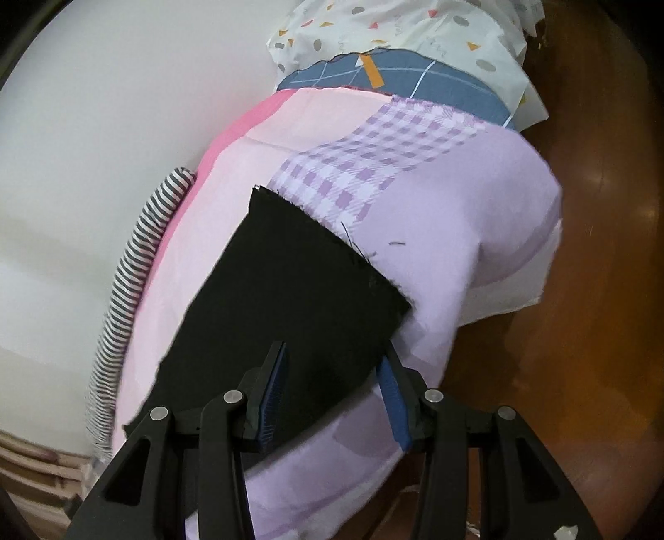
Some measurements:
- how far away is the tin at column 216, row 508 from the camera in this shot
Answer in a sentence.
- I don't see a tin.
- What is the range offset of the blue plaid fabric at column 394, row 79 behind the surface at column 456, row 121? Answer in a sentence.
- That's about 6.0 centimeters.
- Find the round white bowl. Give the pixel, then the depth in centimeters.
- I can't tell, because I don't see any round white bowl.
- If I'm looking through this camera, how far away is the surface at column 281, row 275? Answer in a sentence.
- That's 18.1 centimeters.
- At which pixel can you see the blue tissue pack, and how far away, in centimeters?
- I don't see a blue tissue pack.
